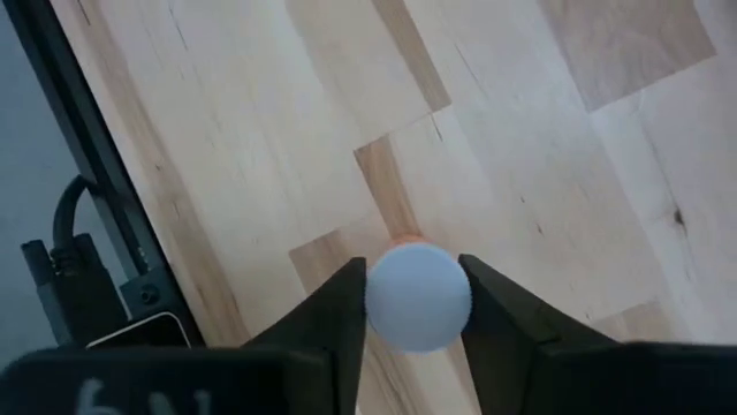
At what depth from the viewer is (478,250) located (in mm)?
146

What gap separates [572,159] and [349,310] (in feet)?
0.351

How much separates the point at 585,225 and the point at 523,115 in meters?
0.047

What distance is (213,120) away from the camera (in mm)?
160

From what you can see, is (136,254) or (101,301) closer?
(101,301)

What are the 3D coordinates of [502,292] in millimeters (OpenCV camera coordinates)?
(28, 18, 79)

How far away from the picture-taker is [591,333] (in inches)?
2.45

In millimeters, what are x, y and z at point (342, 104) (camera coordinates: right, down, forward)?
(-11, -43, 151)

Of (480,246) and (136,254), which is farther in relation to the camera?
(136,254)

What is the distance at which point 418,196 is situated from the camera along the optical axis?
0.148 meters

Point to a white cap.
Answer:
(417, 296)

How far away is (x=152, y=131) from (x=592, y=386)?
7.13 inches

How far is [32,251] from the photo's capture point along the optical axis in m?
0.129

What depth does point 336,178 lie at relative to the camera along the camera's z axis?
15.3 centimetres

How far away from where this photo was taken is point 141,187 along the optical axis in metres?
0.167

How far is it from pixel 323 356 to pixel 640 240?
0.132 m

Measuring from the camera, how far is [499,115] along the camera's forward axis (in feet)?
0.464
